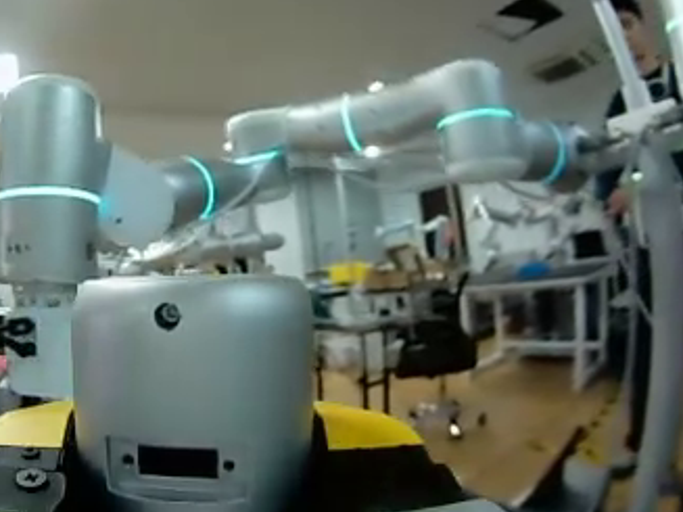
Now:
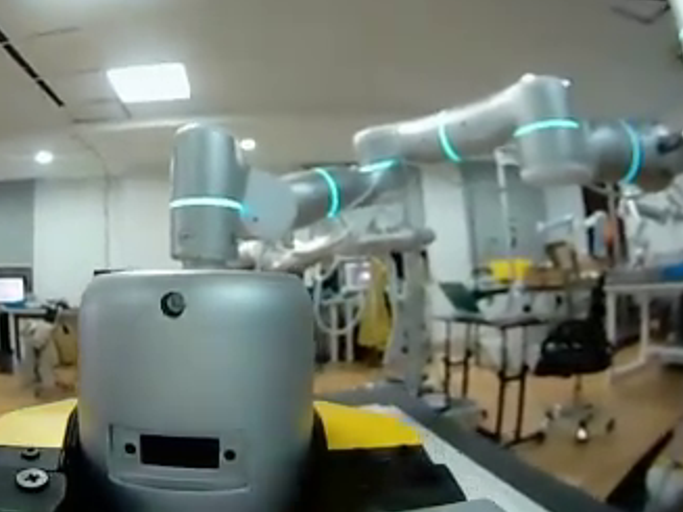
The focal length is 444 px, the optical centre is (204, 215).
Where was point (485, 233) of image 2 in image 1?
[323, 237]
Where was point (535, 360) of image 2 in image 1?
[397, 362]
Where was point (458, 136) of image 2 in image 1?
[366, 124]
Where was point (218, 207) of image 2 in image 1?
[70, 200]
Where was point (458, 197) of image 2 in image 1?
[290, 204]
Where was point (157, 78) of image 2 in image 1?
out of view
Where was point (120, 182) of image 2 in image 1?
out of view
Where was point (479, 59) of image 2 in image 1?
[327, 65]
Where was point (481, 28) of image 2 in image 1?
[335, 34]
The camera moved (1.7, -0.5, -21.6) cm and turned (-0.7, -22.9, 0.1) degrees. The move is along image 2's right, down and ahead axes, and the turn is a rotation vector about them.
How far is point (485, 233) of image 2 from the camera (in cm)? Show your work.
Same point in image 1: (323, 237)
Lens distortion: too large to triangulate
Estimated depth ≈ 441.7 cm
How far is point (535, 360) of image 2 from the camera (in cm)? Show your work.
Same point in image 1: (397, 362)
Lens distortion: too large to triangulate
Estimated depth ≈ 190.5 cm
